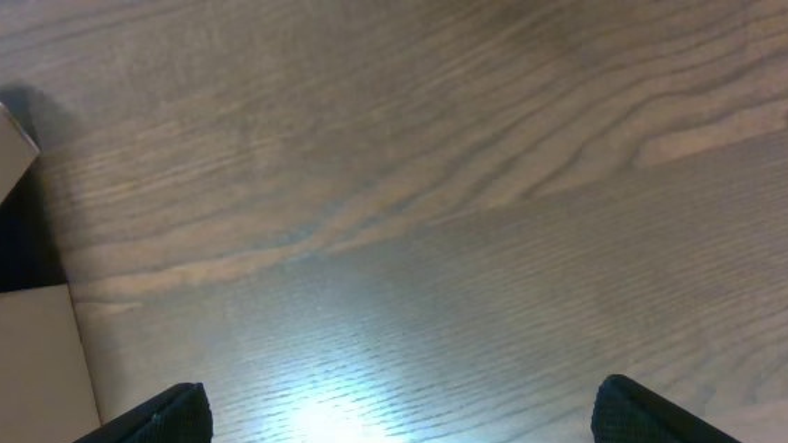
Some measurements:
| the box @ (24, 394) L/R | left |
| depth reading for the box @ (24, 394) (inches) | 11.0 |
